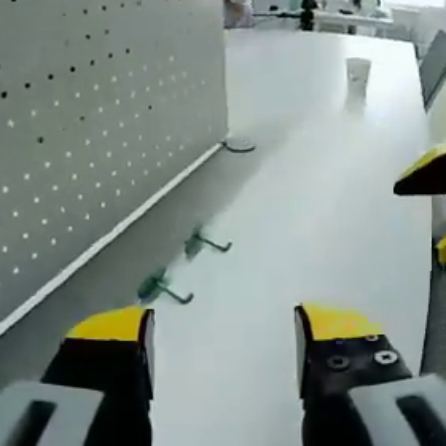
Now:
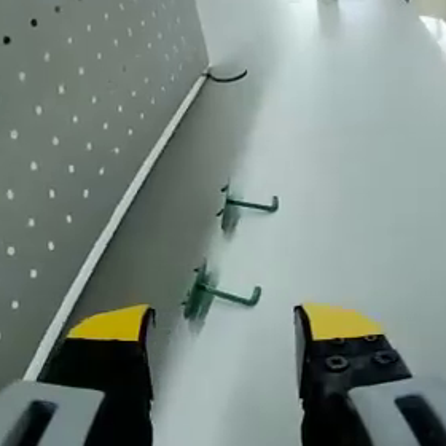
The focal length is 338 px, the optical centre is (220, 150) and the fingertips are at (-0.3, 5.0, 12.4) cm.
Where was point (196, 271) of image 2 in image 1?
[156, 272]
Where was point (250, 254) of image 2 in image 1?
[198, 273]
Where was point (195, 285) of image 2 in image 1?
[152, 280]
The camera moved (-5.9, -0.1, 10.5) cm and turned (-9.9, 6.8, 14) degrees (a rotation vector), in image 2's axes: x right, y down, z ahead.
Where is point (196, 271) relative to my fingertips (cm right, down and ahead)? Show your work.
Match in image 1: (156, 272)
Lens distortion: small
With the camera's turn undone = (156, 272) rotated by (9.9, -6.8, -14) degrees = (142, 228)
Parallax in x = 142 - 196 = -54 px
Pixels from centre = 142 - 220 = -78 px
Depth = (focal length * move right - pixels from centre * move ahead) / parallax = (338 * (-5.9) - (-78) * 10.5) / (-54) = (-1994.2 - (-819)) / (-54) = -1175.2 / (-54) = 21.8 cm
Right of the camera ~ -1.6 cm
Down from the camera ~ 8.1 cm
From the fingertips = (right, down, depth) - fingertips = (-1.6, 8.1, 21.8) - (-0.3, 5.0, 12.4) = (-1.3, 3.1, 9.4) cm
Between the fingers? no
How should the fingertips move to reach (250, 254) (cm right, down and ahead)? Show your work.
Match in image 1: (198, 273)
Lens distortion: small
With the camera's turn undone = (198, 273) rotated by (9.9, -6.8, -14) degrees = (182, 218)
Parallax in x = 182 - 250 = -68 px
Pixels from centre = 182 - 220 = -38 px
Depth = (focal length * move right - pixels from centre * move ahead) / parallax = (338 * (-5.9) - (-38) * 10.5) / (-68) = (-1994.2 - (-399)) / (-68) = -1595.2 / (-68) = 23.5 cm
Right of the camera ~ 2.2 cm
Down from the camera ~ 7.4 cm
From the fingertips = (right, down, depth) - fingertips = (2.2, 7.4, 23.5) - (-0.3, 5.0, 12.4) = (2.5, 2.4, 11.1) cm
Between the fingers? no
